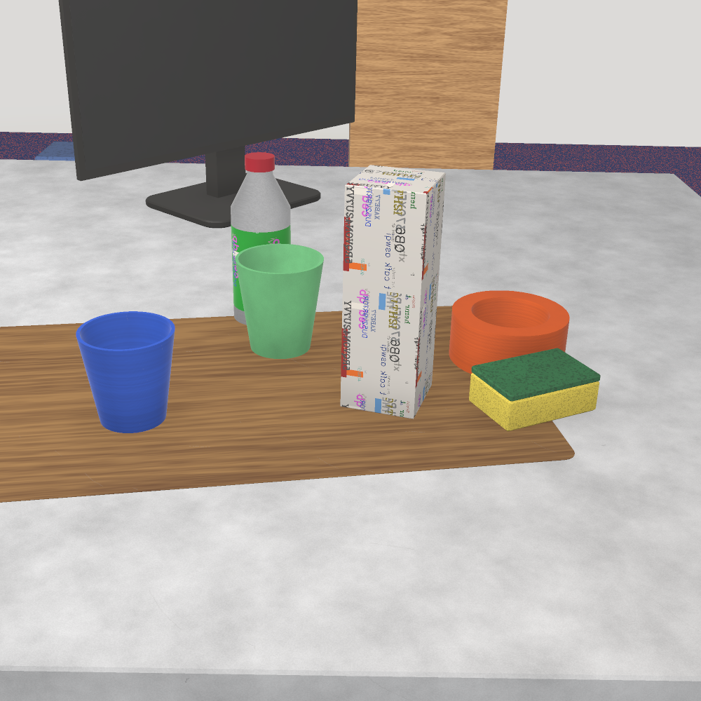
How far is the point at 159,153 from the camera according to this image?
4.181 ft

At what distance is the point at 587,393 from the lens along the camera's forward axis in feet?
2.75

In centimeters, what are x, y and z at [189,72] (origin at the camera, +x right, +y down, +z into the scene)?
(-21.4, -37.0, 127.1)

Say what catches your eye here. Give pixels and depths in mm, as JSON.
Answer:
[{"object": "monitor", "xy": [204, 87], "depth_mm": 1297}, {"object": "cup", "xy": [280, 297], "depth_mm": 896}]

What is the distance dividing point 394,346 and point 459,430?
91mm

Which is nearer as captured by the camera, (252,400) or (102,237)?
(252,400)

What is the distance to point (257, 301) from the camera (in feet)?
2.97

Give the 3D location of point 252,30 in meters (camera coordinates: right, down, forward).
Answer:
(-0.137, -0.445, 1.329)

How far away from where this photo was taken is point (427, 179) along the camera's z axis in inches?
30.83

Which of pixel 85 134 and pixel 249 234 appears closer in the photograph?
pixel 249 234

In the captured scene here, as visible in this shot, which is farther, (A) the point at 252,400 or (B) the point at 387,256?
(A) the point at 252,400

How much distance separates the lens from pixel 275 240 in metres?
0.97

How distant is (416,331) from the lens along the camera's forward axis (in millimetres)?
795

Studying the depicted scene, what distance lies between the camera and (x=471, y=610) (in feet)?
2.00

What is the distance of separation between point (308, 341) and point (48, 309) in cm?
30.1

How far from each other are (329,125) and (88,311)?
62.2cm

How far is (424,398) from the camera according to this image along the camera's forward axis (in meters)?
0.87

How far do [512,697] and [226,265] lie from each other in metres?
0.72
